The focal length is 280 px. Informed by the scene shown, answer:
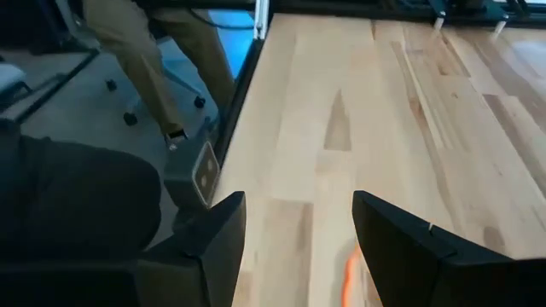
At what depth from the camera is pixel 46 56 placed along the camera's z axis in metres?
1.966

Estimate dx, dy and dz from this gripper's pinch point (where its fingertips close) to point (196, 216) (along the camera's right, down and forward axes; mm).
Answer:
(-84, 38, 134)

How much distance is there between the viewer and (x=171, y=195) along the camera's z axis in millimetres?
223

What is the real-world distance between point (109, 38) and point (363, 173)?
109.4 cm

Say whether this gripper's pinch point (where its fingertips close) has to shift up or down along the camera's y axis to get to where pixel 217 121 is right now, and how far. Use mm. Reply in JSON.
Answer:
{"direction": "up", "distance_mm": 54}

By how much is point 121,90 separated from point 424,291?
194.6 cm

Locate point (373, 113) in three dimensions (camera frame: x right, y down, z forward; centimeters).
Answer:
(11.7, -4.8, 34.4)

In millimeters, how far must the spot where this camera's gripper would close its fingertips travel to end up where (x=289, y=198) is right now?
153

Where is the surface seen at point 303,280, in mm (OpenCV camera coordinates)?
(18, 98, 211)

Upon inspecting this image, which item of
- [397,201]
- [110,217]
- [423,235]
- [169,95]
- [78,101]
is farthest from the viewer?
[78,101]

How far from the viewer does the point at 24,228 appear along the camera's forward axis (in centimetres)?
46.2

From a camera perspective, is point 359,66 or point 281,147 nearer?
point 281,147

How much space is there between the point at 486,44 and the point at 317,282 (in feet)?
1.649

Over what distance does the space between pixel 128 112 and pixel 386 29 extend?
1.399m

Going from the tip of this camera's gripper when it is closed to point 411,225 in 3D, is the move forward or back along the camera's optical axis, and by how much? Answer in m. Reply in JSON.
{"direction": "back", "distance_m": 0.034}

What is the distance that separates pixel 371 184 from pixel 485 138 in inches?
6.36

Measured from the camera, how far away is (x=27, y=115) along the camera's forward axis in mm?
1534

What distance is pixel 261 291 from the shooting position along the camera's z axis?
0.675 feet

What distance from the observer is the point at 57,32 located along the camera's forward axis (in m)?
1.981

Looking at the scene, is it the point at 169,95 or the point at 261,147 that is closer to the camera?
the point at 261,147

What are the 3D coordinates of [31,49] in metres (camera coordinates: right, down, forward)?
(-1.860, -0.775, 2.042)

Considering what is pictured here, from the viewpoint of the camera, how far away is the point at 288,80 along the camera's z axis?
1.282 ft

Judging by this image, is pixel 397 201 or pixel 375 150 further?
pixel 375 150

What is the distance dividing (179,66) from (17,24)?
4.239ft

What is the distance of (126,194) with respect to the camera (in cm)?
55.7

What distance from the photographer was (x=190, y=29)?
44.93 inches

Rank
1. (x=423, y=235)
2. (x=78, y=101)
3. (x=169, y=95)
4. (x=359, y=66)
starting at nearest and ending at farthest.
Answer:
(x=423, y=235) < (x=359, y=66) < (x=169, y=95) < (x=78, y=101)
